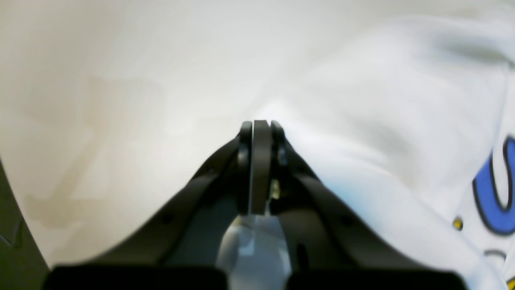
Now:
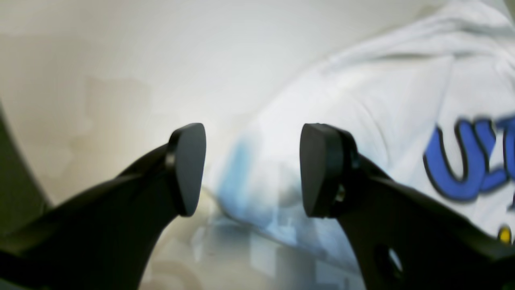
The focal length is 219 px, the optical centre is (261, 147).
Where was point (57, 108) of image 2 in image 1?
[19, 61]
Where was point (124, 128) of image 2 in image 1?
[98, 96]
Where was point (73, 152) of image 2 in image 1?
[27, 118]
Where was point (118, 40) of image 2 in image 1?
out of view
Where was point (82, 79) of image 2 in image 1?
[58, 31]
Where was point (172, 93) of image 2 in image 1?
[167, 62]
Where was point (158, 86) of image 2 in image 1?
[151, 52]
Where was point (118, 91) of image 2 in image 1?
[99, 51]
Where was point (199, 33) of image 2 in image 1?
out of view
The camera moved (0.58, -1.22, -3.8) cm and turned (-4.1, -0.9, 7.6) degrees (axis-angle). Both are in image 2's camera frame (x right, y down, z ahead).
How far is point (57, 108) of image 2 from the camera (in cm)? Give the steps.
Match in image 1: (19, 61)
Lens distortion: too large to triangulate
Estimated depth ≈ 16.8 cm
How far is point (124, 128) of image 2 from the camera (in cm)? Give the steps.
Match in image 1: (98, 96)
Lens distortion: small
Corrected for the turn = (98, 96) rotated by (4.1, 0.9, -7.6) degrees = (94, 102)
Shift in x = 94 - 124 = -30 px
Pixels from centre = 94 - 261 = -167 px
Depth = (focal length · move right - pixels from centre · move ahead) / shift = (219 · 0.58 - (-167) · (-3.8)) / (-30) = (127.02 - 634.6) / (-30) = -507.58 / (-30) = 16.9 cm
